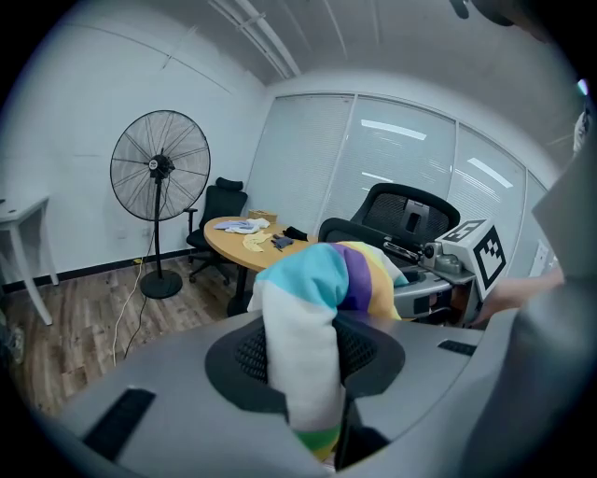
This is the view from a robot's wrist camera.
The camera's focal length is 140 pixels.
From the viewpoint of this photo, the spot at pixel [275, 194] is 1.570 m away.
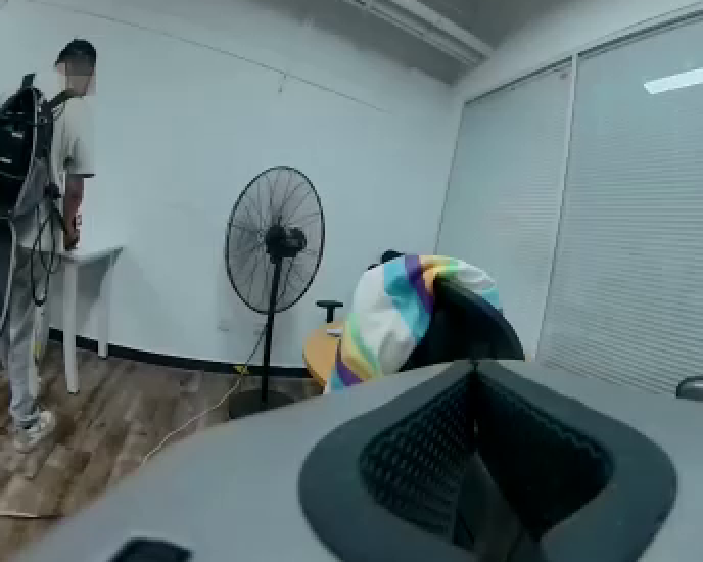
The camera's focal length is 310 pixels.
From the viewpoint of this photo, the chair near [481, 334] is 0.379 m away.
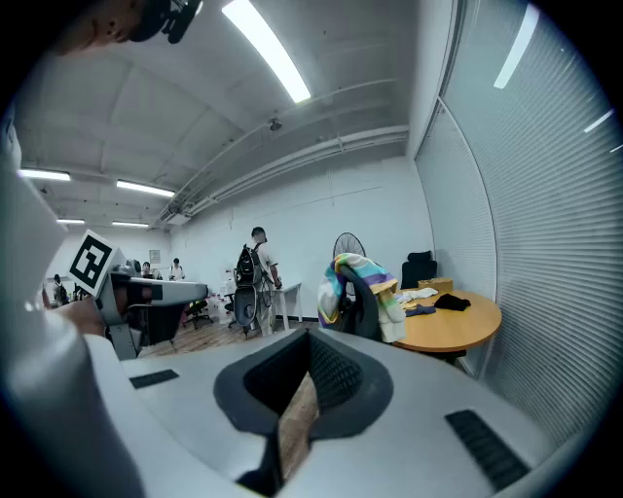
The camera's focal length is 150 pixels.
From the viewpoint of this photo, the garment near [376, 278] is 0.328 m away.
